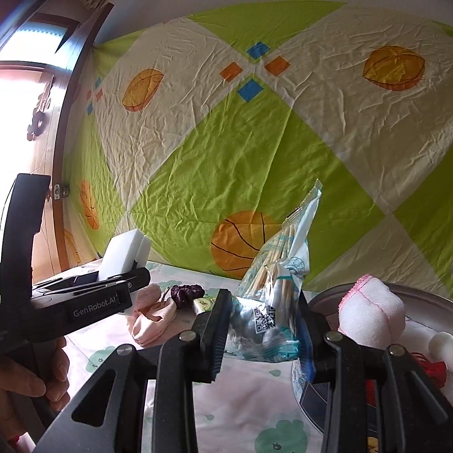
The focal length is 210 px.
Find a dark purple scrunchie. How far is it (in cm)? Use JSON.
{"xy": [185, 293], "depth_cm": 32.1}
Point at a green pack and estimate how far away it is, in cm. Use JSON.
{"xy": [204, 303], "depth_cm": 30.7}
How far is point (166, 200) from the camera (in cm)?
41.6
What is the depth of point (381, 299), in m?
0.198
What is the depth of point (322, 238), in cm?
36.6
